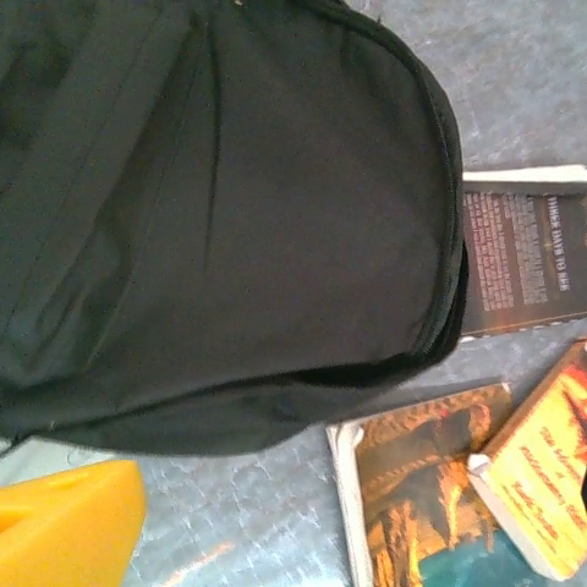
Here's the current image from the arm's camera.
TCP correction for the zip at column 357, row 21 ... Left: 0.2 in and up: 3.8 in.
lateral correction for the bag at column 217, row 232 ... Left: 3.2 in.
remaining stroke from fingertips to the zip at column 357, row 21 ... 10.9 in.
